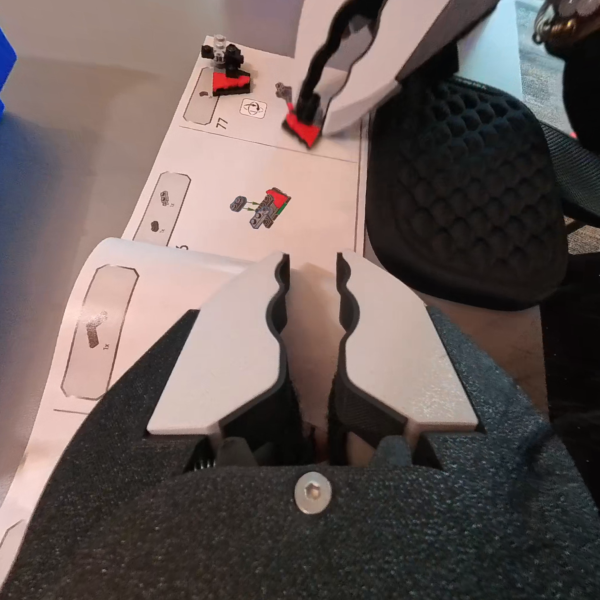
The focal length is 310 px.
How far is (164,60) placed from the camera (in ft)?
0.682

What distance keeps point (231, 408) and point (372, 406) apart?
0.030 meters

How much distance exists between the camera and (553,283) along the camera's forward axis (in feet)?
0.552

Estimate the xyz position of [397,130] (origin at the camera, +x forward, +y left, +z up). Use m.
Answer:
(0.192, -0.063, 0.110)

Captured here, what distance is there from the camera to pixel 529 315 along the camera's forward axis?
0.178 metres

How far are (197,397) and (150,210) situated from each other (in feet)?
0.435

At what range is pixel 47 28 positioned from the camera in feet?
0.667

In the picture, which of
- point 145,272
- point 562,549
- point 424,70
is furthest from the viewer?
point 424,70

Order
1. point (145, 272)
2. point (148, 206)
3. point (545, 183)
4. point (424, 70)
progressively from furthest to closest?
point (424, 70), point (545, 183), point (148, 206), point (145, 272)

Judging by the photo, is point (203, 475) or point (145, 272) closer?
point (203, 475)

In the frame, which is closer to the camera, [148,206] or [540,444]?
[540,444]

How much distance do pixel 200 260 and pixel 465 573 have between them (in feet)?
0.456

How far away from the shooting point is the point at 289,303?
0.160 metres

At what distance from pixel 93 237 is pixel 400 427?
168mm

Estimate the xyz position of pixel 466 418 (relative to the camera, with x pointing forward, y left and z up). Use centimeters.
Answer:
(6.5, -3.4, -2.4)

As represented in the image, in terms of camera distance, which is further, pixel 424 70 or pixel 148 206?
pixel 424 70

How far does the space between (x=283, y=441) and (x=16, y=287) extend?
0.139 metres

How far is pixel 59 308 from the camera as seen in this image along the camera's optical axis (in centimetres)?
14.8

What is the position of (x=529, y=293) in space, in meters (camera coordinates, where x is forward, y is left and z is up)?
(0.166, -0.126, 0.004)

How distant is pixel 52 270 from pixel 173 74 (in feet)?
0.497

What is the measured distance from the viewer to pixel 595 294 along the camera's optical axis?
6.77 inches

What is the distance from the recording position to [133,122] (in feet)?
0.614

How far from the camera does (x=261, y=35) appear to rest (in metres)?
0.230
